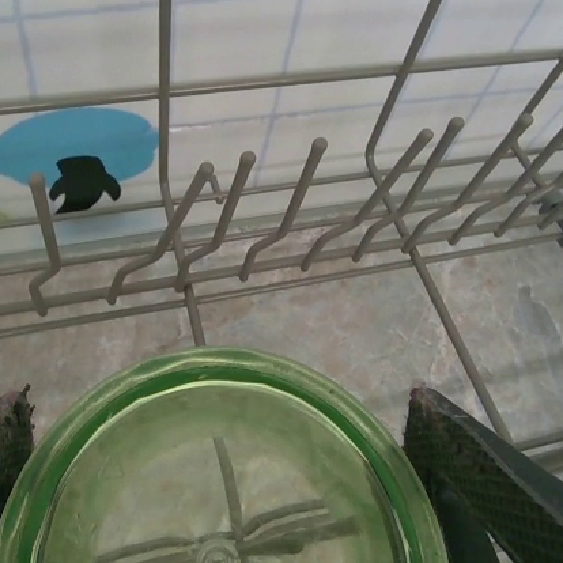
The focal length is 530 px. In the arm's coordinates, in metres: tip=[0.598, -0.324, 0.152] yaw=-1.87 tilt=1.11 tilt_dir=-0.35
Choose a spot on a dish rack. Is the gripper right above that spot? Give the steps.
Dish rack: at (166, 87)
Spot straight below the gripper: (217, 428)
Gap right in the image ~ -0.016 m
Gap up in the image ~ 0.185 m
Image right, in the arm's axes = (cos(yaw), sin(yaw)) = (cos(-1.87), sin(-1.87)) = (-0.295, -0.956)
Image up, in the arm's axes = (-sin(yaw), cos(yaw)) = (0.956, -0.295)
Move = gap right * image right + gap up * image up = -0.016 * (-0.295, -0.956) + 0.185 * (0.956, -0.295) = (0.182, -0.039) m
Goal = tip + move = (0.598, -0.324) + (0.182, -0.039) = (0.780, -0.363) m
Distance to move = sqrt(0.182**2 + (-0.039)**2) = 0.186 m
Lined up (within 0.02 m)? 0.186 >= 0.02, so no
